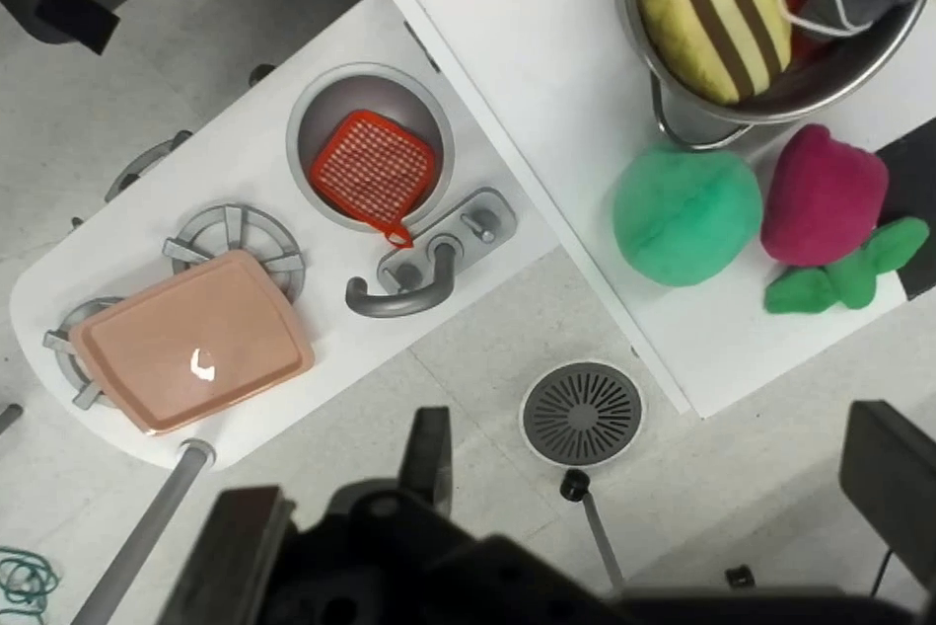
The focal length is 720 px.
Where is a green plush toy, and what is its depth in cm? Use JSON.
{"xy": [688, 216], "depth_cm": 31.5}
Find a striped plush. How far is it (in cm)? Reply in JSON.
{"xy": [718, 44], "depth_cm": 29.1}
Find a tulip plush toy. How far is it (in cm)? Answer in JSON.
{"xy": [824, 198], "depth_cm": 33.0}
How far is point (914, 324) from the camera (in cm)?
132.5
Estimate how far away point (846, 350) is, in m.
1.34
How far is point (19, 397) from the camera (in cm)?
128.7
